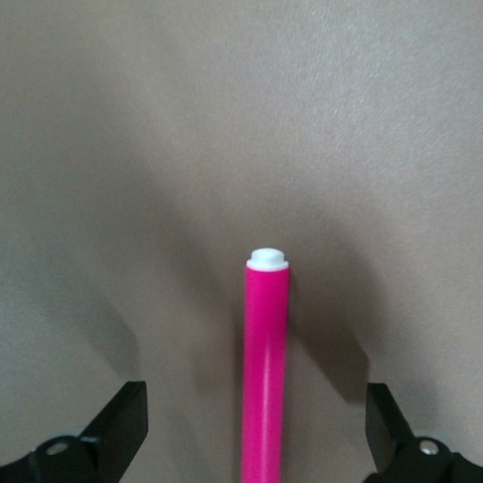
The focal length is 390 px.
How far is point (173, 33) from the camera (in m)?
0.137
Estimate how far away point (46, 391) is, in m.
0.166
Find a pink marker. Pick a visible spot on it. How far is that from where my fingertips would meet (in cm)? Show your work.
Where the fingertips would meet: at (257, 393), depth ≈ 16.4 cm
Pink marker: at (269, 272), depth ≈ 13.4 cm
Forward = object depth - fingertip depth = 13.4 - 16.4 = -3.0 cm
Right of the fingertips ≈ 0.6 cm
Down from the fingertips ≈ -5.3 cm
Total distance = √(forward² + right² + down²) = √((-3.0)² + 0.6² + (-5.3)²) = 6.1 cm
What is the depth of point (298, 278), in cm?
14.6
